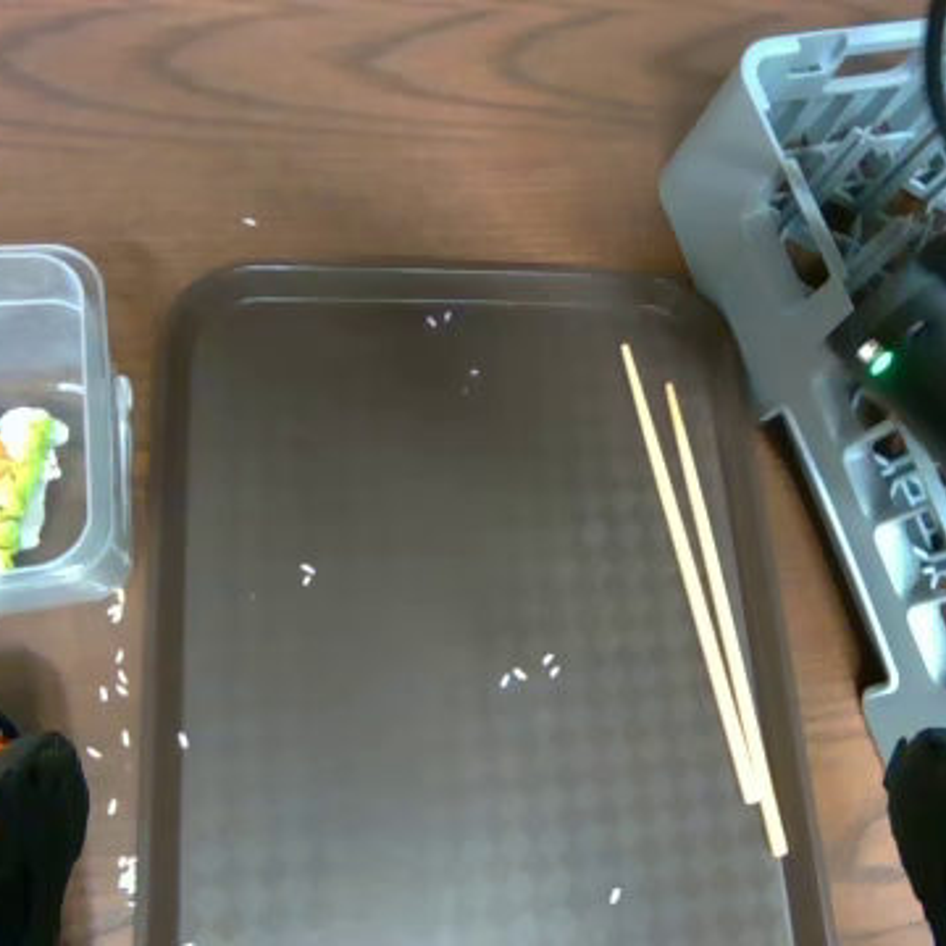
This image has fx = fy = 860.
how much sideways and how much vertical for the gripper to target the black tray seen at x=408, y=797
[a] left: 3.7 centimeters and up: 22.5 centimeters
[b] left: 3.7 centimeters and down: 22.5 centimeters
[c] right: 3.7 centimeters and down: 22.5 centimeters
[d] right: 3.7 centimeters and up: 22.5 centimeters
b
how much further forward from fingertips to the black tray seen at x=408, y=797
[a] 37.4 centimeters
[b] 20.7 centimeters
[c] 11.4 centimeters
b
